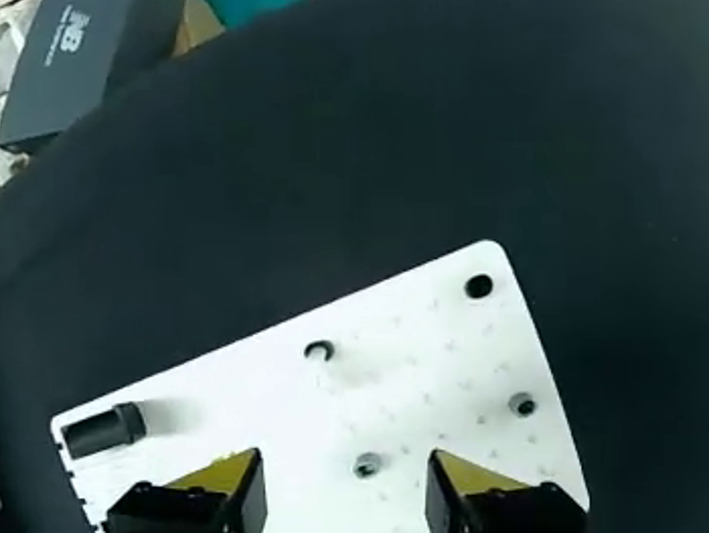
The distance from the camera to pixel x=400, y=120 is 22.1 centimetres.
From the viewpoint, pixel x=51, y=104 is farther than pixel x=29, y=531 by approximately 19.2 centimetres.
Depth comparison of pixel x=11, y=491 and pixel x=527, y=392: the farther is pixel x=11, y=491.
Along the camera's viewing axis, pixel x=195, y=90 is 24.1 centimetres out.
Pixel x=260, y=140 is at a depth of 23.0 centimetres.
